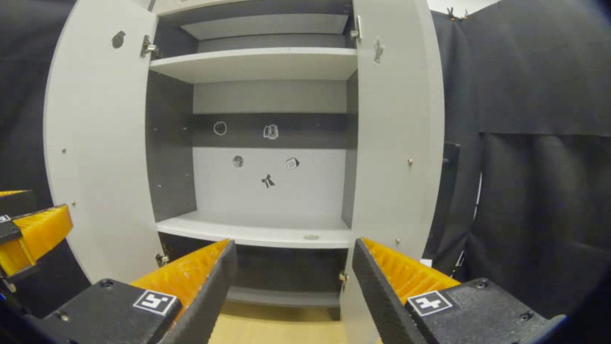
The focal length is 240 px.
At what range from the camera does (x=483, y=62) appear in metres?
0.774

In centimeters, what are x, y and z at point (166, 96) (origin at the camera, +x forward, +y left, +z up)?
(50.7, 36.3, 21.6)

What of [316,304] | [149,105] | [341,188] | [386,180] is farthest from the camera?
[341,188]

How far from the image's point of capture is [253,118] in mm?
704

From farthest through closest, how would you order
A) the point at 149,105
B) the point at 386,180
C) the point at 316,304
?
1. the point at 316,304
2. the point at 149,105
3. the point at 386,180

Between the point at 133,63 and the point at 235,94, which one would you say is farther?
the point at 235,94

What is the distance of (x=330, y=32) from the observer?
1.931 ft

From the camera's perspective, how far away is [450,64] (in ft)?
2.824

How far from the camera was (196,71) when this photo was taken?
485 millimetres

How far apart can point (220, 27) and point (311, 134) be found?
0.460 m

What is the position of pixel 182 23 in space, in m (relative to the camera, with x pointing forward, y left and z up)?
(0.436, 0.319, 0.432)

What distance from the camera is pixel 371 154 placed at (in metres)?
0.350

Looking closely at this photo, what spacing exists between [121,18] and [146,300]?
50.1 cm

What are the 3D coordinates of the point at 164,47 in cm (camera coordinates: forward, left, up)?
(43.0, 34.9, 34.4)

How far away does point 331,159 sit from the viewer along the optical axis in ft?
2.431

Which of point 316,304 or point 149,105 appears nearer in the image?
point 149,105

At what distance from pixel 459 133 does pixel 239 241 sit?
3.392 ft

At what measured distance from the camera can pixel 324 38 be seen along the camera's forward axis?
0.616 metres

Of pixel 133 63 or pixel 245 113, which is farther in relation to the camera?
pixel 245 113

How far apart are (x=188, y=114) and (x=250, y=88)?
22.1cm

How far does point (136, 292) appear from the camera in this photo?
0.218 feet

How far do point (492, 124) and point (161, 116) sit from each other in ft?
4.216

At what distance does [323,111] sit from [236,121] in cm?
27.6
